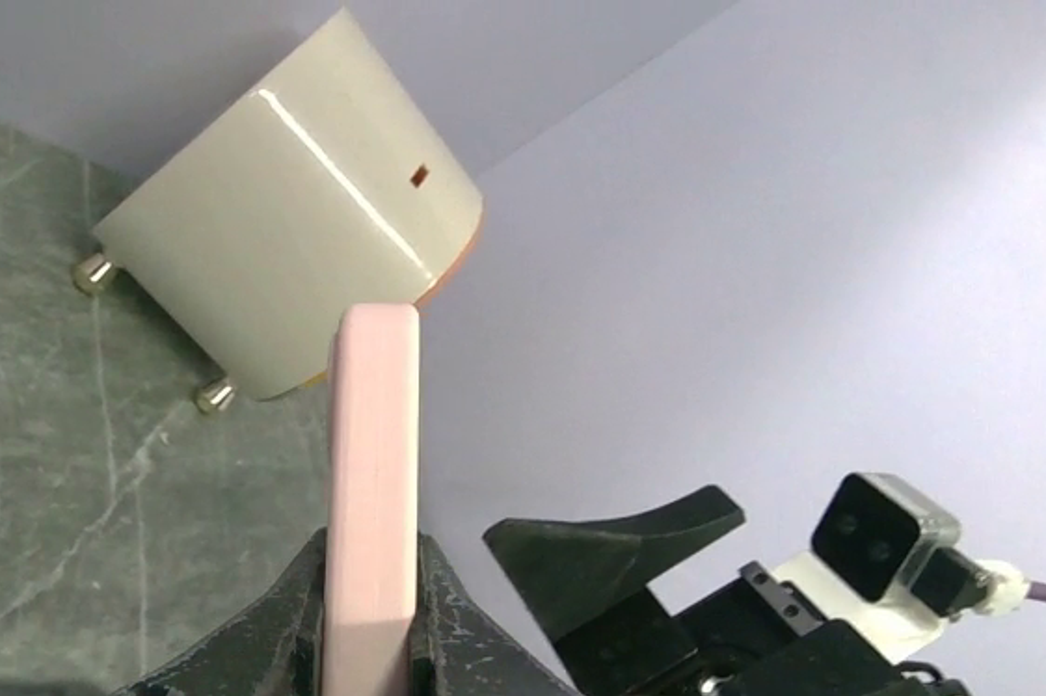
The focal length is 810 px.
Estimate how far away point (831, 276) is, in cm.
74.5
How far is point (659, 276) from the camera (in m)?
0.816
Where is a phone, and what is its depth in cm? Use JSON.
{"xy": [369, 562], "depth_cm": 10.6}
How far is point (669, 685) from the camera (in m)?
0.322
